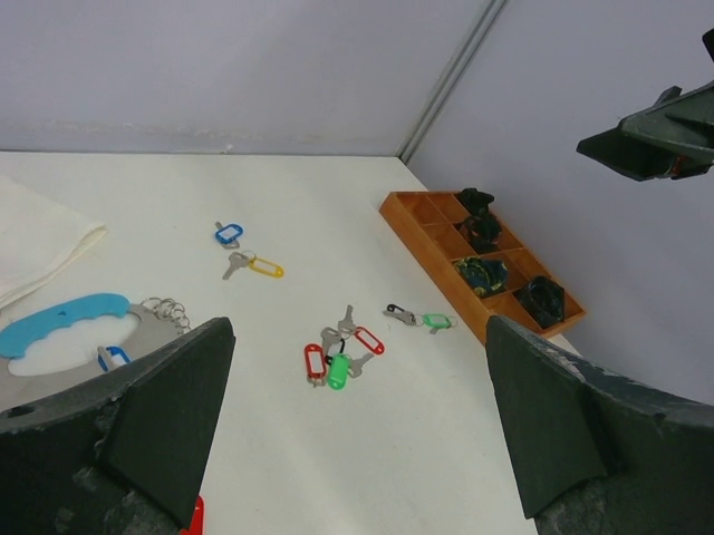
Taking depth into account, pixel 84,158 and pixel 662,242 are 900 mm apart.
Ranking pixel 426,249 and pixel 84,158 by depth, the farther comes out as pixel 426,249.
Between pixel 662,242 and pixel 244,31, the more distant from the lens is pixel 662,242.
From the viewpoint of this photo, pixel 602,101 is 761 mm away.
